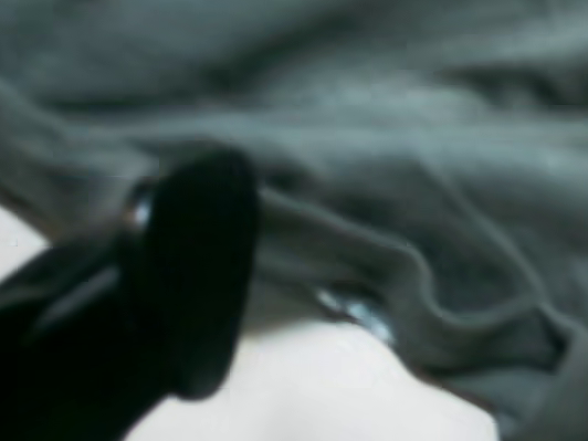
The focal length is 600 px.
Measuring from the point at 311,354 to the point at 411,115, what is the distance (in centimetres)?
8.2

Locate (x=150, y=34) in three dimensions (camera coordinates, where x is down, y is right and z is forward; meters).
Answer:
(-0.054, -0.039, 0.192)

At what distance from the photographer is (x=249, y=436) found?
200 mm

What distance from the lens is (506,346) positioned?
152 mm

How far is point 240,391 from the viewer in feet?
0.664

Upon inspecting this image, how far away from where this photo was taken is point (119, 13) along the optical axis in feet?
0.643

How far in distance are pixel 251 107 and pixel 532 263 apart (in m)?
0.094

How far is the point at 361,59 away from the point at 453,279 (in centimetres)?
7.2

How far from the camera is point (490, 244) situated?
0.507ft

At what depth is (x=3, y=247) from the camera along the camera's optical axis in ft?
0.757

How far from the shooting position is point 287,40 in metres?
0.183

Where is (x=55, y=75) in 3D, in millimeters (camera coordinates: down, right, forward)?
(-43, -67, 202)

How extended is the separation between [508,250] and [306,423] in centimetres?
8.7

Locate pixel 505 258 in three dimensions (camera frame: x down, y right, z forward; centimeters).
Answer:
(1.0, 5.6, 15.3)

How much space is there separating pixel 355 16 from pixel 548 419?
12.6 centimetres

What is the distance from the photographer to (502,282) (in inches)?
6.06

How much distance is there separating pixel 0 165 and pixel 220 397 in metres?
0.101

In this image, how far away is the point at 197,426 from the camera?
0.206m
